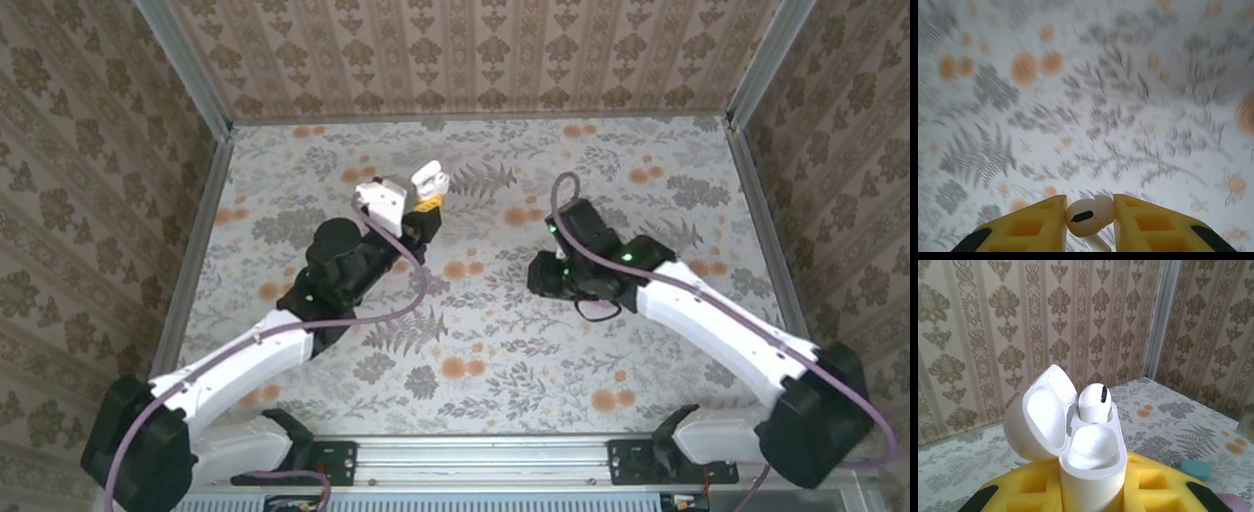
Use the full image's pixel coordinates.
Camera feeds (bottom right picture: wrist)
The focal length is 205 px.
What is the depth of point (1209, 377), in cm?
70.3
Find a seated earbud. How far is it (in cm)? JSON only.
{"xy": [1094, 400], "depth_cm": 8.7}
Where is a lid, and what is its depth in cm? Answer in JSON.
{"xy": [1039, 415], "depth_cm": 6.1}
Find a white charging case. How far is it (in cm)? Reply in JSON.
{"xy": [1092, 457], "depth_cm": 6.7}
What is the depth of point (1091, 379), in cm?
72.9
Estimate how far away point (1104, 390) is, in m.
0.091
